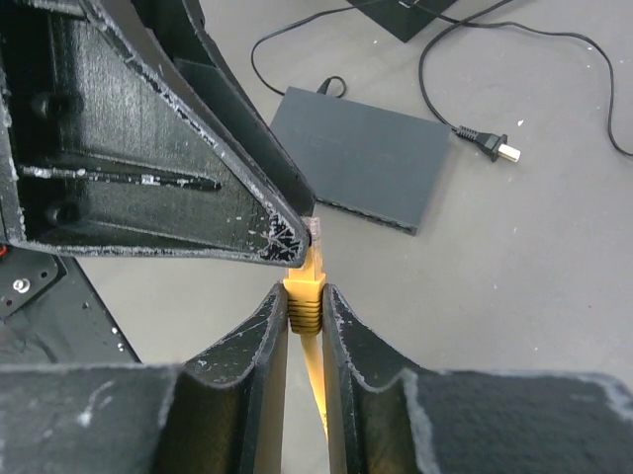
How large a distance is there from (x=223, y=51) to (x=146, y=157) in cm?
37.5

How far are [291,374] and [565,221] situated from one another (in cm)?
26.5

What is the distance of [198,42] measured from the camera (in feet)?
0.437

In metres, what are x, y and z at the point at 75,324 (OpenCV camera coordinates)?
(-0.223, 0.078, 0.355)

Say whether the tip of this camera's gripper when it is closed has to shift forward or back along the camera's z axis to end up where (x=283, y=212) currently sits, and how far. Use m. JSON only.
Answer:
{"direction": "back", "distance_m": 0.032}

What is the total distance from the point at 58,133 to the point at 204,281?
25.8 centimetres

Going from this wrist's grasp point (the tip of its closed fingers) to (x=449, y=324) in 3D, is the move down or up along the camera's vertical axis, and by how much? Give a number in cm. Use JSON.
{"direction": "down", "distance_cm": 4.8}

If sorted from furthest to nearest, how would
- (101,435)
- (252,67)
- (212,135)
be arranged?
(252,67) → (212,135) → (101,435)

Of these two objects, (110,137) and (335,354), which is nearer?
(335,354)

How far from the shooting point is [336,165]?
0.342 meters

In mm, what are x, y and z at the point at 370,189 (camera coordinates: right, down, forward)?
(46, -44, 331)

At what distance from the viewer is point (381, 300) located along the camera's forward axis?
32.7 cm

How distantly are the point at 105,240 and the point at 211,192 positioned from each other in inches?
1.38

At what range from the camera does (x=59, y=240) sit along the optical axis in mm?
111

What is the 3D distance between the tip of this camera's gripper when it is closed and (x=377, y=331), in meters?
0.187

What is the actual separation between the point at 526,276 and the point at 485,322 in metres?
0.053

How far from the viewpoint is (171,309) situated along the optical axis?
0.349m

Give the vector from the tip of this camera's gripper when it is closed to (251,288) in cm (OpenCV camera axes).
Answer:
(-5.4, 2.3, 19.5)

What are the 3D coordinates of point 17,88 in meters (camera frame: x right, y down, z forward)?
(-0.071, -0.036, 0.091)

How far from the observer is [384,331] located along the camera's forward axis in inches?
12.56

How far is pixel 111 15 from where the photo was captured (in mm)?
88

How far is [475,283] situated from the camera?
1.053ft

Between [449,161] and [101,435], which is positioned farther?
[449,161]

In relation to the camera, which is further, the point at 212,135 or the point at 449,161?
the point at 449,161

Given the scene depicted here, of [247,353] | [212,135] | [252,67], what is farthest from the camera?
[252,67]

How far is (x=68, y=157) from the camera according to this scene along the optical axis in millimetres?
108

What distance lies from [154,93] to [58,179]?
3.9 centimetres
